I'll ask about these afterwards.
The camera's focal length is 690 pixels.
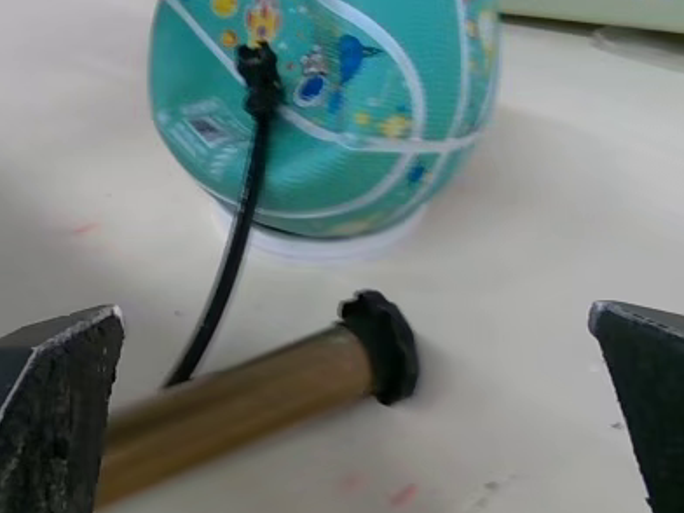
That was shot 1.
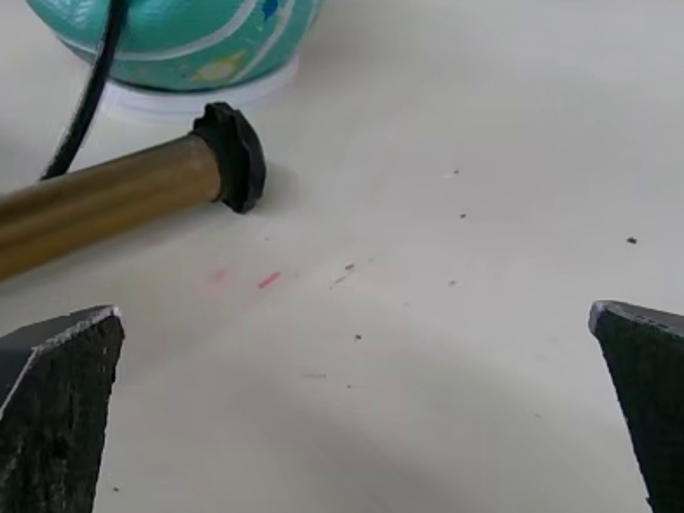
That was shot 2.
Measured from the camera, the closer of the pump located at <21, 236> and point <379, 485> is point <379, 485>.
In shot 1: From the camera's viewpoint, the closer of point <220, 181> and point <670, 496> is point <670, 496>.
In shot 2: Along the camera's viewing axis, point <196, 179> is 266 mm out.
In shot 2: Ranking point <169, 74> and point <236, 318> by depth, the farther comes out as point <169, 74>.
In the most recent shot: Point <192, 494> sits 188 mm from the camera.
